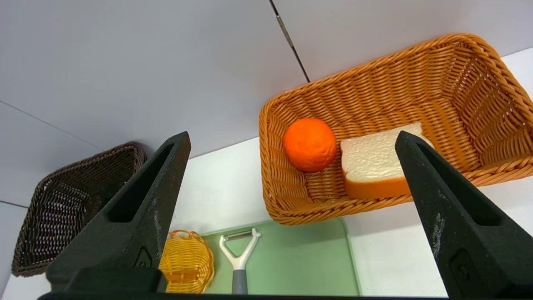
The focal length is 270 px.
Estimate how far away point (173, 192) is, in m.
0.108
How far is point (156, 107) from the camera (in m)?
0.425
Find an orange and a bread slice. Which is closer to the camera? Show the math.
Orange: pixel (310, 143), depth ≈ 36.0 cm
Bread slice: pixel (374, 179), depth ≈ 27.9 cm
Depths: 27.9 < 36.0
Closer to the camera: bread slice
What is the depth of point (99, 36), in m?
0.314
